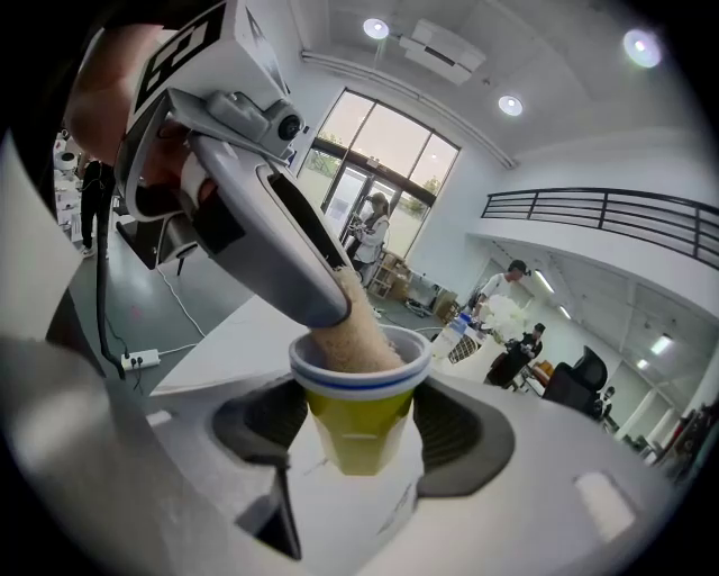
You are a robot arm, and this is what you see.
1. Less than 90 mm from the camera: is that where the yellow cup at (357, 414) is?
Yes.
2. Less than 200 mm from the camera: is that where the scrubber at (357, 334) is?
Yes.
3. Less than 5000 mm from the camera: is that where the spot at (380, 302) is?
Yes.
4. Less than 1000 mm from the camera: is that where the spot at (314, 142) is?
No.
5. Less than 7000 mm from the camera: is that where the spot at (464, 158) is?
Yes.
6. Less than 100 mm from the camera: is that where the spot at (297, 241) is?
Yes.
